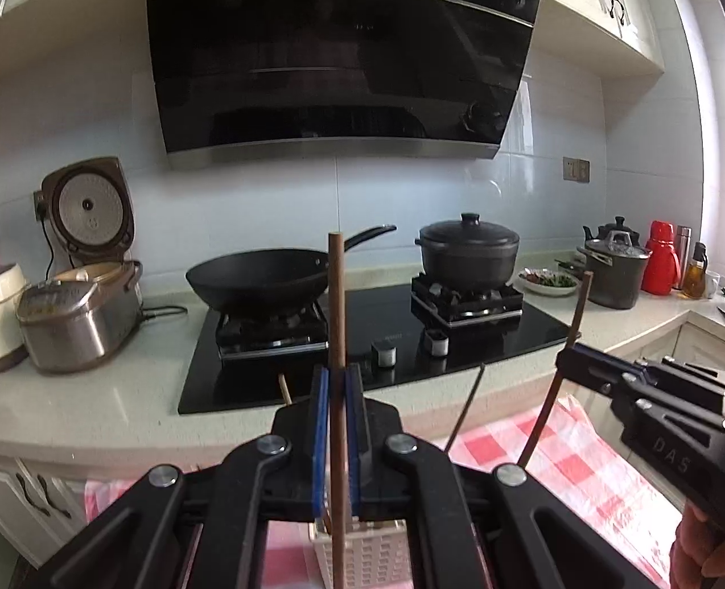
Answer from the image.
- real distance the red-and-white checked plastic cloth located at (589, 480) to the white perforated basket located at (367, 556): 15.1 in
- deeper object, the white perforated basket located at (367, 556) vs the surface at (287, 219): the surface at (287, 219)
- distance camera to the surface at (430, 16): 23.3 in
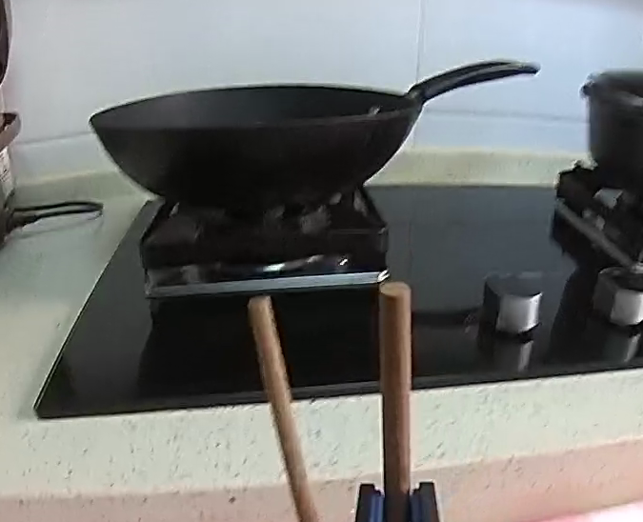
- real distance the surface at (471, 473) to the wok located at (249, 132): 10.8 in
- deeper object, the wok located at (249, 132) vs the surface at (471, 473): the wok located at (249, 132)
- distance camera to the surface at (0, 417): 14.1 in
